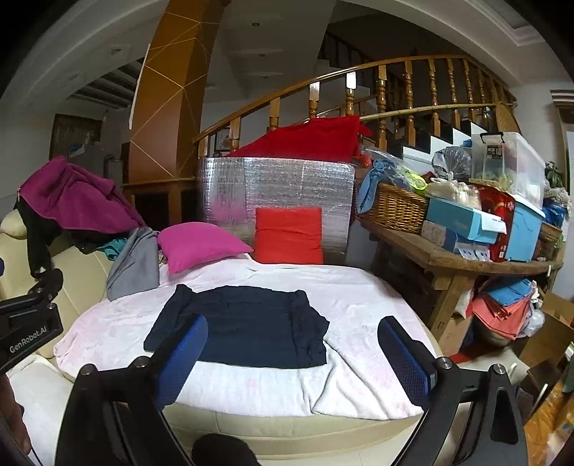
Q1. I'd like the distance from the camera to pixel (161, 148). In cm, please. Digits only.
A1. 108.7

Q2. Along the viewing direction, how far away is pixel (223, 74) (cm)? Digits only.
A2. 305.5

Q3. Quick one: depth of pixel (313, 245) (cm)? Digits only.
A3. 133.4

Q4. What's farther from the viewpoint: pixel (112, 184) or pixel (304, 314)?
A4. pixel (112, 184)

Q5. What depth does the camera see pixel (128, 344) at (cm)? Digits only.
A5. 51.3

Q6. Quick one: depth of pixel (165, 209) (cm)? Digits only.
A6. 121.3

